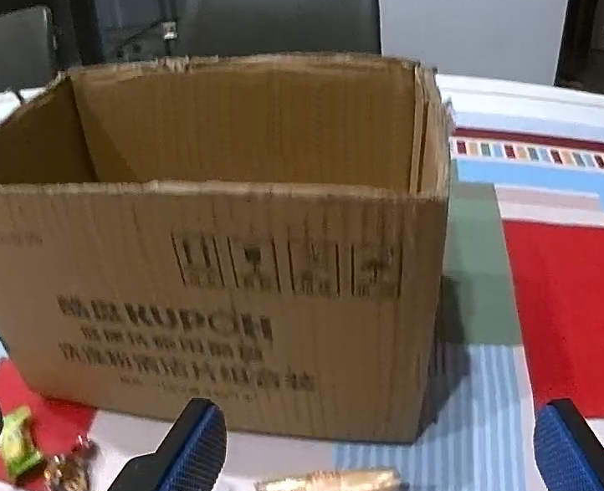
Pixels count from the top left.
Operator: What's the z-distance of pixel (569, 114) from the camera in m? Answer in JSON.
Robot: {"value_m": 0.54}
Operator: In this picture, how far from the camera is pixel (66, 48) in m? Answer in JSON.
Robot: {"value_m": 1.68}
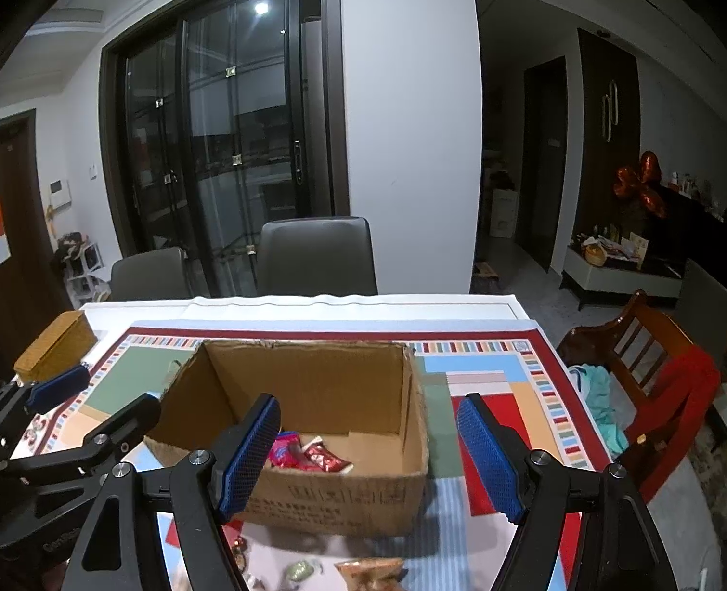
Operator: What's the z-distance of pixel (550, 317) from the camera in m? Answer in JSON.
Robot: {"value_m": 1.79}
Operator: In this picture, how far from the camera is pixel (576, 422) in m? Answer in JSON.
Robot: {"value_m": 0.32}
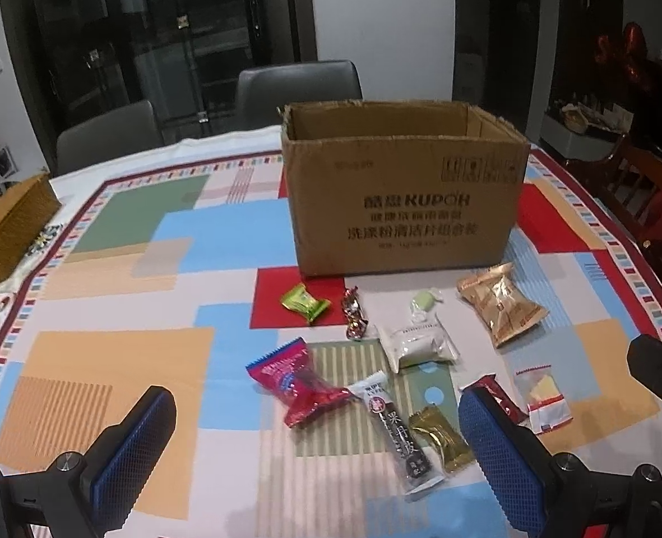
Operator: What's the z-distance of pixel (552, 355) from the camera in m? Answer in JSON.
Robot: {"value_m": 0.28}
Operator: In this picture, how far from the camera is pixel (540, 87) in m? Answer in JSON.
Robot: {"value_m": 2.05}
